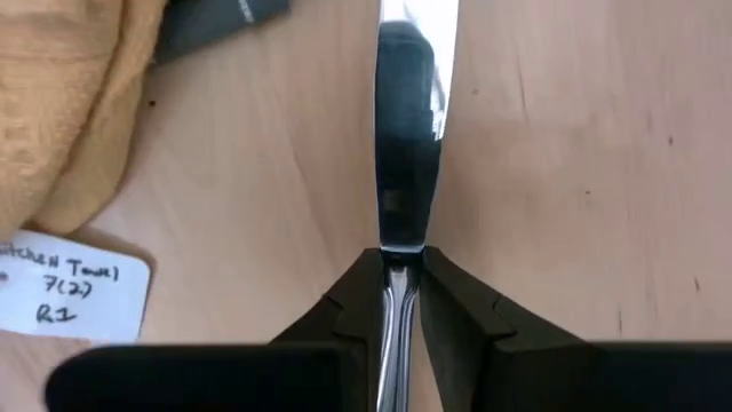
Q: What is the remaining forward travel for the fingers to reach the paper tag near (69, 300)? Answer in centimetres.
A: 0.7 cm
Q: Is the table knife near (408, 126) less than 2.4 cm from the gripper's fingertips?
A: no
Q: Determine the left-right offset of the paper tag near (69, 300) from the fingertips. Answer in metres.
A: left: 0.109 m
